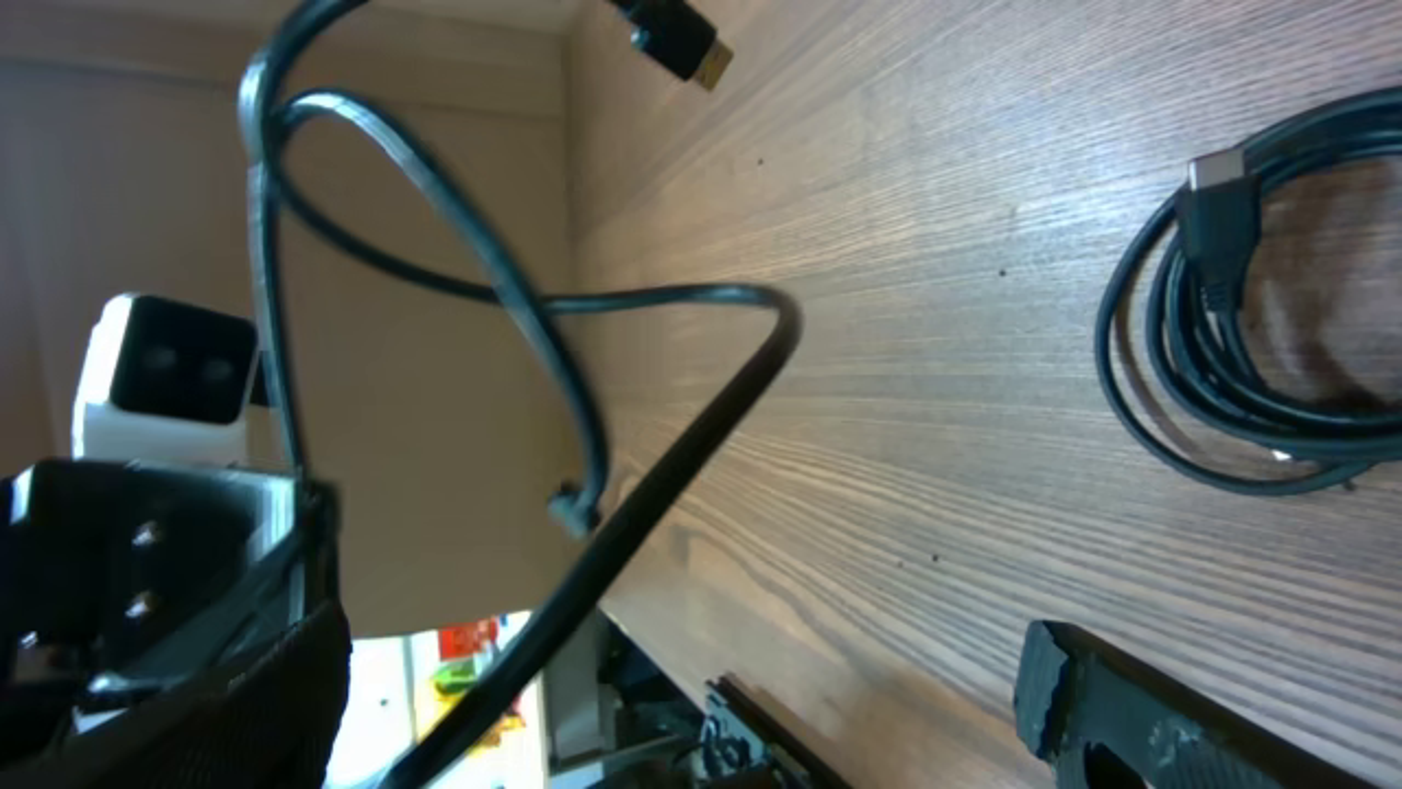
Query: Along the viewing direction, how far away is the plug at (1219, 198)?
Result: 215mm.
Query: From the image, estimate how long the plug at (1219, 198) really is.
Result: I'd guess 50mm.
